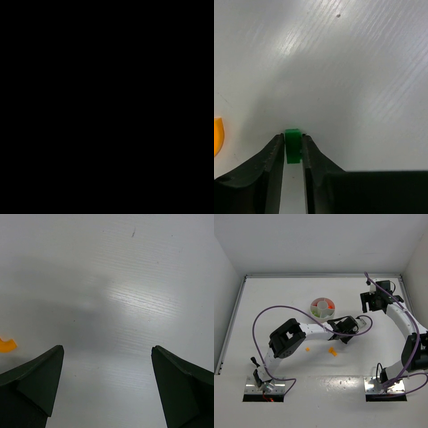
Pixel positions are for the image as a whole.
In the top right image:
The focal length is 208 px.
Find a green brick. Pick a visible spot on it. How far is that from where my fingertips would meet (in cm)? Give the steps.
Where the fingertips would meet: at (292, 139), depth ~ 14.9 cm
Green brick: at (292, 147), depth ~ 14.2 cm
Ahead = object depth - fingertip depth = 14.2 - 14.9 = -0.7 cm
Right of the fingertips ~ 0.1 cm
Down from the fingertips ~ 0.5 cm
Total distance = sqrt(ahead**2 + right**2 + down**2) = sqrt((-0.7)**2 + 0.1**2 + 0.5**2) = 0.9 cm
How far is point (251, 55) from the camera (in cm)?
13.2
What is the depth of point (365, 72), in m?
0.134
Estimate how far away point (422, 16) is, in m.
0.126
